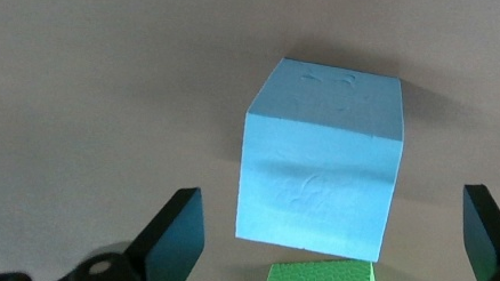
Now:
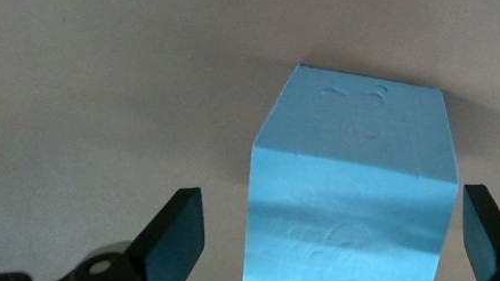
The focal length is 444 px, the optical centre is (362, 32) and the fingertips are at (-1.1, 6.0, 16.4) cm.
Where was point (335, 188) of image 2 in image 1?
[310, 146]
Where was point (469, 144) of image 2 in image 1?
[423, 124]
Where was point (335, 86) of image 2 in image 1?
[312, 74]
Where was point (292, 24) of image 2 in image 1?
[278, 24]
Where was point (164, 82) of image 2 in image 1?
[171, 72]
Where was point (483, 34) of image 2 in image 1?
[432, 33]
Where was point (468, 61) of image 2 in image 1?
[421, 55]
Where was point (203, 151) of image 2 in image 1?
[203, 131]
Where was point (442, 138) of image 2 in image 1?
[395, 112]
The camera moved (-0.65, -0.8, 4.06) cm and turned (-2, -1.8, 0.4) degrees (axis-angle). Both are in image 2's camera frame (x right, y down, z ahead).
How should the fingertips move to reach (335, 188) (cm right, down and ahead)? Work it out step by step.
Match in image 1: (310, 146)
Lens distortion: small
With the camera's turn undone = (310, 146) rotated by (2, 1.8, -0.4) degrees = (325, 130)
Parallax in y = 130 - 188 = -58 px
Pixels from centre = 130 - 32 = 98 px
Depth = (focal length * move down - pixels from centre * move ahead) / parallax = (444 * (-0.8) - 98 * 4.06) / (-58) = (-355.2 - 397.88) / (-58) = -753.08 / (-58) = 13.0 cm
Right of the camera = (x - centre x) * depth / focal length = (335 - 362) * 13.0 / 444 = -0.8 cm
Down from the camera = (y - centre y) * depth / focal length = (188 - 32) * 13.0 / 444 = 4.6 cm
Offset = (right, down, depth) - fingertips = (-0.8, 4.6, 13.0) - (-1.1, 6.0, 16.4) = (0.3, -1.4, -3.4) cm
Between the fingers? maybe
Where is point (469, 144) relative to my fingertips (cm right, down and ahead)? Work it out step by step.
Match in image 1: (423, 124)
Lens distortion: small
With the camera's turn undone = (423, 124) rotated by (2, 1.8, -0.4) degrees = (437, 108)
Parallax in y = 108 - 144 = -36 px
Pixels from centre = 108 - 32 = 76 px
Depth = (focal length * move down - pixels from centre * move ahead) / parallax = (444 * (-0.8) - 76 * 4.06) / (-36) = (-355.2 - 308.56) / (-36) = -663.76 / (-36) = 18.4 cm
Right of the camera = (x - centre x) * depth / focal length = (469 - 362) * 18.4 / 444 = 4.4 cm
Down from the camera = (y - centre y) * depth / focal length = (144 - 32) * 18.4 / 444 = 4.6 cm
Offset = (right, down, depth) - fingertips = (4.4, 4.6, 18.4) - (-1.1, 6.0, 16.4) = (5.5, -1.4, 2.0) cm
Between the fingers? no
